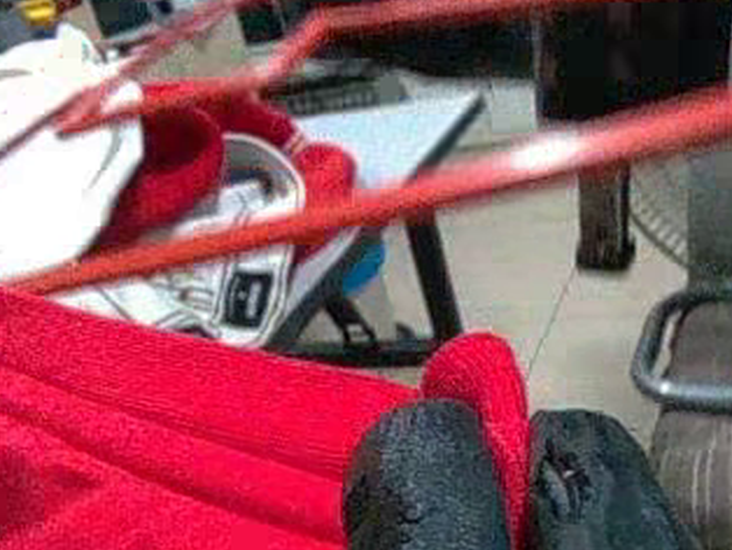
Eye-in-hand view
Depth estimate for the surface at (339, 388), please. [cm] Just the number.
12.6
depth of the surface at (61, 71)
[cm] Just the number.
52.8
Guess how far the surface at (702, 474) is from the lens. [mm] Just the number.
735
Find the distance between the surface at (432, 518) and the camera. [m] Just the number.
0.067
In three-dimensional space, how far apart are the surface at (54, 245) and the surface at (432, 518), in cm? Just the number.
40.0
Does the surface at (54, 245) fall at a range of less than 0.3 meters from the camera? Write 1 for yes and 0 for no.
0
